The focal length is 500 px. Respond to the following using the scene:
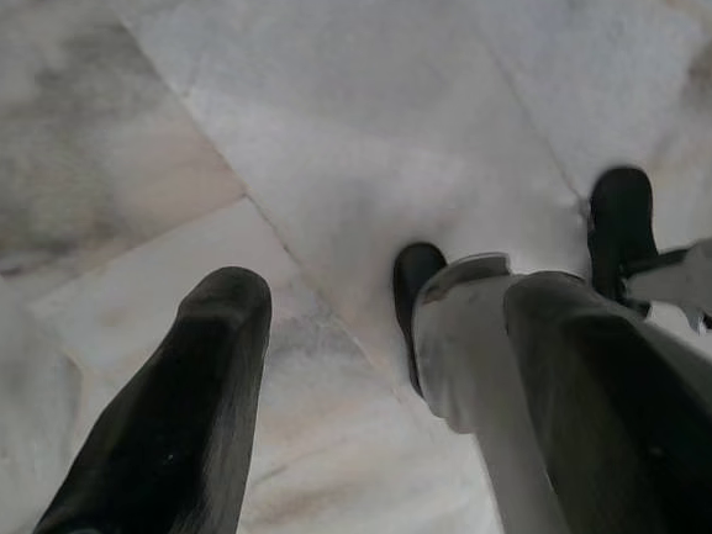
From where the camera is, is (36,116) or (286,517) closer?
(36,116)

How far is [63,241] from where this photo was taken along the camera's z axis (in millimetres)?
590

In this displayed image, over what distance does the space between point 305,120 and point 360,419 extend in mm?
367

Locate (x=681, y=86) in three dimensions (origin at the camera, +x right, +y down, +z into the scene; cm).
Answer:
(37.3, -20.6, 57.2)

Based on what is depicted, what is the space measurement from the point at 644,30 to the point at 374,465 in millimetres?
604

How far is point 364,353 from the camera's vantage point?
610mm

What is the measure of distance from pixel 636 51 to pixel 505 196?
21.6 centimetres

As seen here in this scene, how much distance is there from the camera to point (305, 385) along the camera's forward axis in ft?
2.02

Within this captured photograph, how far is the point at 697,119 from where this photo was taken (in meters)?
0.58

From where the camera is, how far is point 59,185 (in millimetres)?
580

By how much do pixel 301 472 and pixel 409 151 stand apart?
42.1 cm

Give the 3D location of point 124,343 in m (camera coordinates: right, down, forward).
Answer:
(-0.281, 0.093, 0.607)

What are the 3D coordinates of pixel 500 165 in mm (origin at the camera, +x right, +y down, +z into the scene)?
(167, -117, 581)

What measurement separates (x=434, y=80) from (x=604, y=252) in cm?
26.9

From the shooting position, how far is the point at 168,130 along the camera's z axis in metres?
0.57

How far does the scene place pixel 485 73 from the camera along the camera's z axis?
566 mm

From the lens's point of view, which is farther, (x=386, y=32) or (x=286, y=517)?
(x=286, y=517)

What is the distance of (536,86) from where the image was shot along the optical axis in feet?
1.87

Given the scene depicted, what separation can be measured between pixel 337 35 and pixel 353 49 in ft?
0.08

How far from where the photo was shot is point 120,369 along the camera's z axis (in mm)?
613
